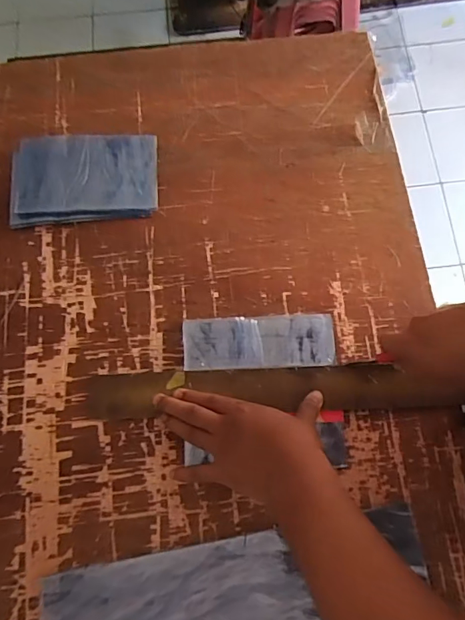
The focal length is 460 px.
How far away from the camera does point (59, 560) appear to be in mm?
465

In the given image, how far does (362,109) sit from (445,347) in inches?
14.93

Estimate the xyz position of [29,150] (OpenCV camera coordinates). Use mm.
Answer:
(-255, -200, 575)

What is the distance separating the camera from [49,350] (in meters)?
0.526

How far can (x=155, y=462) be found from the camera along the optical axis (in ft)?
1.612

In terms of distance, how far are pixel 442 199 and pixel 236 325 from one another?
1.323m

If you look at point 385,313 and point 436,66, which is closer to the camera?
point 385,313

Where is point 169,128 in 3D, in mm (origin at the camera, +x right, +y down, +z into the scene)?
(-83, -242, 606)

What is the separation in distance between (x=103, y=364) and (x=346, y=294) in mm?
293

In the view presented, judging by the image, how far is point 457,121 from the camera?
64.50 inches

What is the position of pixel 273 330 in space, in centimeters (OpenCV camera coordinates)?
(4.7, 2.3, 52.0)

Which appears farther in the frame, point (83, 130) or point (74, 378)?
point (83, 130)

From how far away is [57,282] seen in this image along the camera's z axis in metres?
0.548

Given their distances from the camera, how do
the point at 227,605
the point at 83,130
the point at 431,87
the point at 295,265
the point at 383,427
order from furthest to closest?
1. the point at 431,87
2. the point at 83,130
3. the point at 295,265
4. the point at 383,427
5. the point at 227,605

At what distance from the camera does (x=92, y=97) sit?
61.7 cm

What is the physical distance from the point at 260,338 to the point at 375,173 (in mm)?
269

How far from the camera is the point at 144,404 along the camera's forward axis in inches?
19.75

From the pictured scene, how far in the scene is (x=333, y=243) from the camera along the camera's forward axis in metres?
0.555

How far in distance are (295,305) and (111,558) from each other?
1.075ft

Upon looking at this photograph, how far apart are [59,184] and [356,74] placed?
0.424 metres

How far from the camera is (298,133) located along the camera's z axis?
1.967 ft

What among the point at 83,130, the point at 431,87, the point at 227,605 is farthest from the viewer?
the point at 431,87

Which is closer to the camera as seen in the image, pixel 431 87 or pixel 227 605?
pixel 227 605
